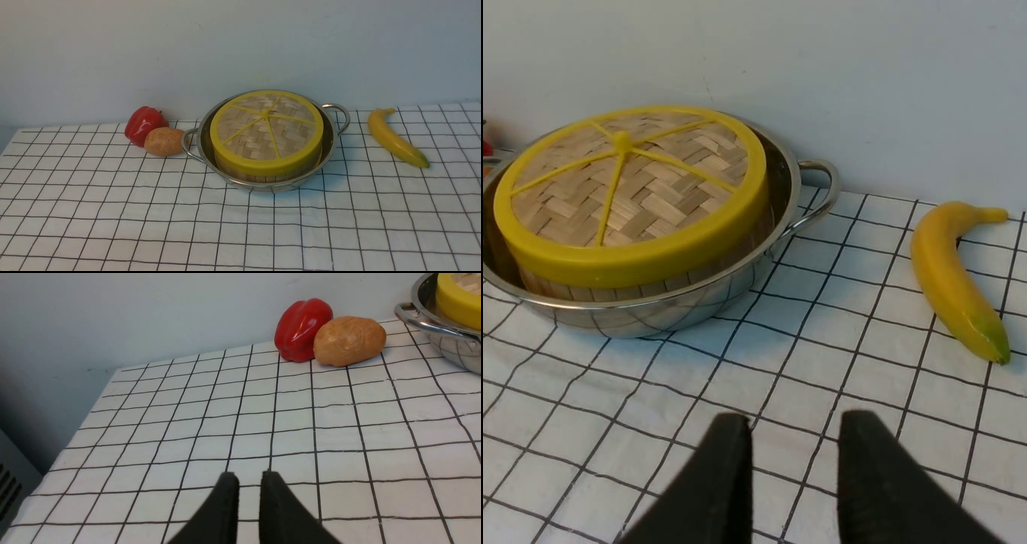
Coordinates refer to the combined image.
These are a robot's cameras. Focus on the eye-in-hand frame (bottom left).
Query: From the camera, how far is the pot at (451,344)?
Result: 374 millimetres
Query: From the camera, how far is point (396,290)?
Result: 515 millimetres
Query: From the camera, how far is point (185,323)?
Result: 561 millimetres
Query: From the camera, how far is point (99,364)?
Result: 608 millimetres
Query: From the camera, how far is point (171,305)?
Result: 540 millimetres
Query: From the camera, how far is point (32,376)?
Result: 627 millimetres
